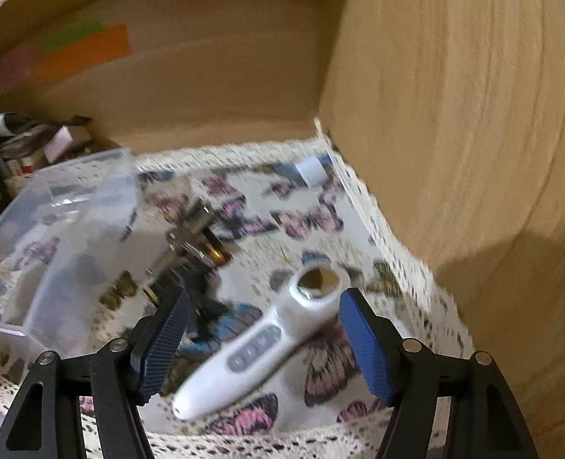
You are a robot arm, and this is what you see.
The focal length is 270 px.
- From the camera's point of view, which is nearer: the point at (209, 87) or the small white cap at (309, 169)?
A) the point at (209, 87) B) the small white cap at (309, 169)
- B
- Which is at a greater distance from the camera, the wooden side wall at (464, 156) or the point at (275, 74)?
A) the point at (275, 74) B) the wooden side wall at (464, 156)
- A
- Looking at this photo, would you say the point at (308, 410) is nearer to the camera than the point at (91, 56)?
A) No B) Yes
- B
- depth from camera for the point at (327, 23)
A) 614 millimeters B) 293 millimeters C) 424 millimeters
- B
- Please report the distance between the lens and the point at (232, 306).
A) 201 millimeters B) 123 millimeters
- A
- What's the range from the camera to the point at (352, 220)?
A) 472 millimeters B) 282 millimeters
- B
